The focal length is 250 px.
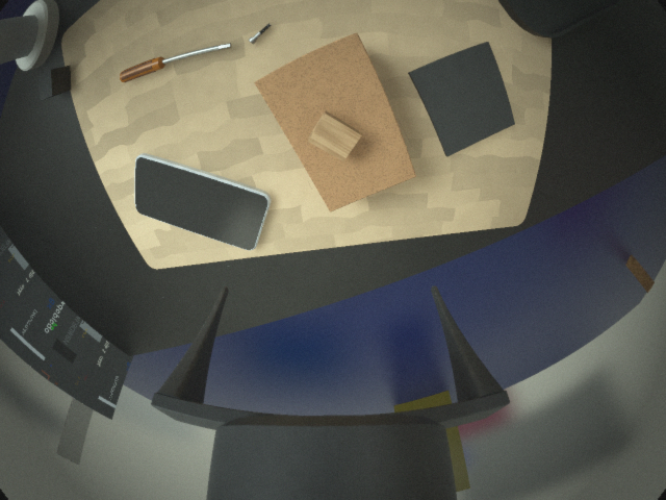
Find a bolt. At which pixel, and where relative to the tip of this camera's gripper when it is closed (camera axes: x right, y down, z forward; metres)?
[258,33], offset (-0.055, -0.185, 0.014)

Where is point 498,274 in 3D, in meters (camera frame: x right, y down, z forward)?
(0.966, 0.142, 1.261)

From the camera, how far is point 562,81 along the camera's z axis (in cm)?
14.9

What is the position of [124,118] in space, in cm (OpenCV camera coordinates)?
(-20.6, -13.0, 16.8)

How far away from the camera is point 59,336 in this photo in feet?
1.038

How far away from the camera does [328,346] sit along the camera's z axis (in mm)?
1623

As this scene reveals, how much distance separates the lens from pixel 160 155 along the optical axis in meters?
0.199

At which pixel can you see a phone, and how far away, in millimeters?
[200,201], 227 millimeters

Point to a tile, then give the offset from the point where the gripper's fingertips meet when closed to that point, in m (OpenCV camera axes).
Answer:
(464,97), offset (0.116, -0.153, 0.048)

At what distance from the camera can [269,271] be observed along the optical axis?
30.0 cm

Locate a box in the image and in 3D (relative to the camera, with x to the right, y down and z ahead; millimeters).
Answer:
[352,101], at (13, -98, 148)

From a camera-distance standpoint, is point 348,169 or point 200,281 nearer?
point 348,169

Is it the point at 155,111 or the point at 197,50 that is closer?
the point at 197,50

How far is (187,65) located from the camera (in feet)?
0.494

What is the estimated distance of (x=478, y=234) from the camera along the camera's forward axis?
276 millimetres

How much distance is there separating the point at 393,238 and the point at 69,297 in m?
0.672

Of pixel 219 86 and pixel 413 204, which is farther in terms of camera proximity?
pixel 413 204

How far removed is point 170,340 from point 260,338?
3.959ft

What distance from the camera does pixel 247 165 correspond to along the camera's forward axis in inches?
8.49

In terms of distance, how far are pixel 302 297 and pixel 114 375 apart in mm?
583

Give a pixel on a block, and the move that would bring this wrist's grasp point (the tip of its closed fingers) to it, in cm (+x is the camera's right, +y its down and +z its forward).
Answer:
(334,135), offset (0.3, -9.2, 2.4)

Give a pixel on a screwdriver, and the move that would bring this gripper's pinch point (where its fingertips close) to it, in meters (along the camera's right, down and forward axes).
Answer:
(162,61), offset (-0.141, -0.177, 0.012)

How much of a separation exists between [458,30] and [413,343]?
1.803m
